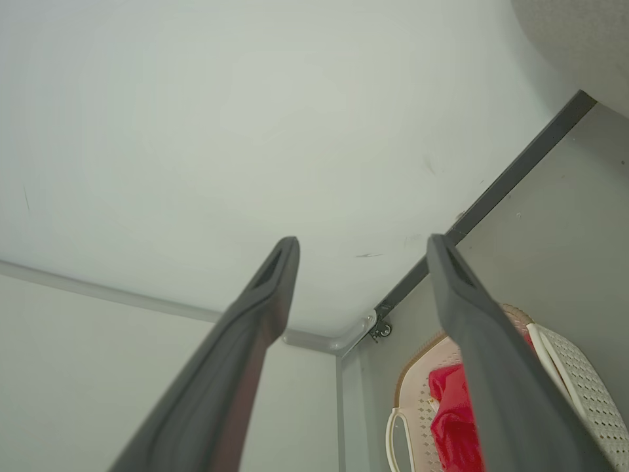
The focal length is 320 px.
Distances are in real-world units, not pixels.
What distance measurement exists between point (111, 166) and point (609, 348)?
83.5 cm

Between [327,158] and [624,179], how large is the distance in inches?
18.64

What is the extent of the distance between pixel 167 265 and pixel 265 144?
1.310ft

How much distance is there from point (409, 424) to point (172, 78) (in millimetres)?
663

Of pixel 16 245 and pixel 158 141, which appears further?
pixel 16 245

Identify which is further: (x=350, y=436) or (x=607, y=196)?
(x=350, y=436)

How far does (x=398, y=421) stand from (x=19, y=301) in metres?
0.82

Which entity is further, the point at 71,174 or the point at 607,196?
the point at 71,174

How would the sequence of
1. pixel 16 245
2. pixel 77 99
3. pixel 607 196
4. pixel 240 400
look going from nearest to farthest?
pixel 240 400 → pixel 607 196 → pixel 77 99 → pixel 16 245

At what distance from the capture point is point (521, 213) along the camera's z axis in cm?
59.5

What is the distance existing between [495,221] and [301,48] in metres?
0.51

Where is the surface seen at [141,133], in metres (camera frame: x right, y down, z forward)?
(-0.284, -0.169, 0.556)

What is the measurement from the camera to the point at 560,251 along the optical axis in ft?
1.64

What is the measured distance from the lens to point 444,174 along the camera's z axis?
613 mm

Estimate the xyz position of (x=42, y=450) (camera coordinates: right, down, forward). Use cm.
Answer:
(-48.1, 38.1, 59.2)

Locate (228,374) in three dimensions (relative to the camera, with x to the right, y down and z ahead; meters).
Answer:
(-0.017, 0.028, 0.067)

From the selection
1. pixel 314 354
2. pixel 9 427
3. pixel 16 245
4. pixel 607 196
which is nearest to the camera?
pixel 607 196

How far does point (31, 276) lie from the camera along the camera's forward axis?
77.8 centimetres

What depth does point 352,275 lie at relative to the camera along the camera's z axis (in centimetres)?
81.3

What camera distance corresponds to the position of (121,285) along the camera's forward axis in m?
0.83

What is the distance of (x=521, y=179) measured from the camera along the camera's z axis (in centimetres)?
61.6

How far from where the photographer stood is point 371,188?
0.64m

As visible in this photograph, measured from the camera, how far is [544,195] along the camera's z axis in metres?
0.56
